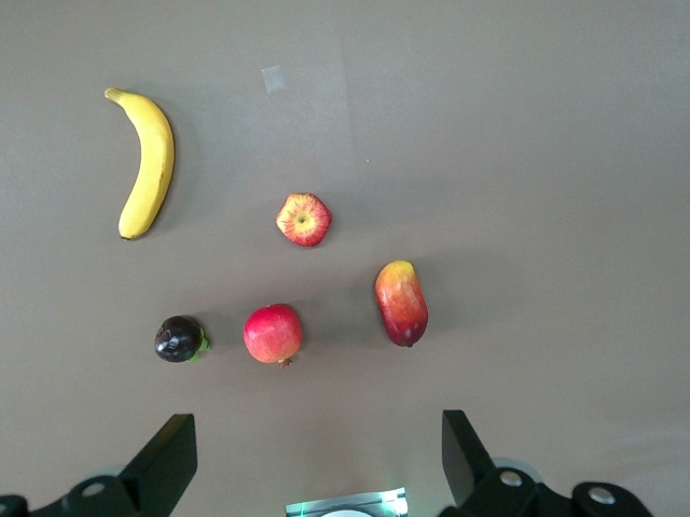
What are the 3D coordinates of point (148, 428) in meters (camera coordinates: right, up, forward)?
(-0.307, -0.254, 0.637)

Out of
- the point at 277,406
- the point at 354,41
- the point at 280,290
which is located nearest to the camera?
the point at 354,41

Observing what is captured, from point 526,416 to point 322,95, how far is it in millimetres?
576

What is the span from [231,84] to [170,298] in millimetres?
306

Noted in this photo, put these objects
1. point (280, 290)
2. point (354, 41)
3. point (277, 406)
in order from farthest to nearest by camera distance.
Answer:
point (277, 406) > point (280, 290) > point (354, 41)

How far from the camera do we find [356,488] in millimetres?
676

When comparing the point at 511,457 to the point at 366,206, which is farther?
the point at 511,457

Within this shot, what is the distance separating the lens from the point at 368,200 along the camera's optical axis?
0.579m

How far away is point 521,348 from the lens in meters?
0.637

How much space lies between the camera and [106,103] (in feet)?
1.762

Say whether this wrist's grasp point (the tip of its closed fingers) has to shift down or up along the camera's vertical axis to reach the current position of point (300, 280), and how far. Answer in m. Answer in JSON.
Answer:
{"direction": "up", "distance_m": 0.037}

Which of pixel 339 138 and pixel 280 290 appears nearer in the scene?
pixel 339 138

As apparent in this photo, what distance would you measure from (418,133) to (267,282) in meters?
0.294

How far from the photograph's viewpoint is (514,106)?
1.840ft

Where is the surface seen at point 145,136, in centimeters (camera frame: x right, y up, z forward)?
(-25.5, 15.9, 52.0)

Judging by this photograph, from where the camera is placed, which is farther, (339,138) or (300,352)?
(300,352)

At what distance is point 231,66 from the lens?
1.754 ft

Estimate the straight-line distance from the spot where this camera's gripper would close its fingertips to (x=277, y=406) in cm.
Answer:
50.9

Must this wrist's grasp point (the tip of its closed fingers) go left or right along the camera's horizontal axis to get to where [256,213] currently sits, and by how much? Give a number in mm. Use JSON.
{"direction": "left", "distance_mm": 117}

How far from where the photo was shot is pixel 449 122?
0.562 metres

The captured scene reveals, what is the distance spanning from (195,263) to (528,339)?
506mm

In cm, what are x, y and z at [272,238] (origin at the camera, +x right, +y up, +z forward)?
(-10.6, 3.4, 58.4)

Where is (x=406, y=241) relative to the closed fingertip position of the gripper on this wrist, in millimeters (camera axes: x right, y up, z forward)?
(93, 93, 429)

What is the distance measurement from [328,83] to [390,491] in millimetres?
632

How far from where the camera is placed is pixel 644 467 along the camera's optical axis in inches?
27.33

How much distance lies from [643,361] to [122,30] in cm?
88.2

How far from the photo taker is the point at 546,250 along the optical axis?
60.5 cm
